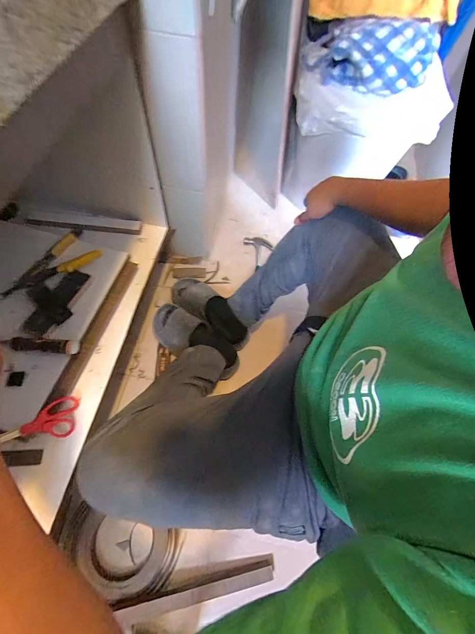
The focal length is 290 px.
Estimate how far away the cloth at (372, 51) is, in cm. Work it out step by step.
Edge pixels: (317, 39), (440, 44)
Real span ≈ 28.1 cm
Span in the image = √((440 − 317)² + (44 − 39)²) = 123 px
Depth = focal length × real span ÷ span in the image = 290 × 28.1 ÷ 123 = 66.3 cm
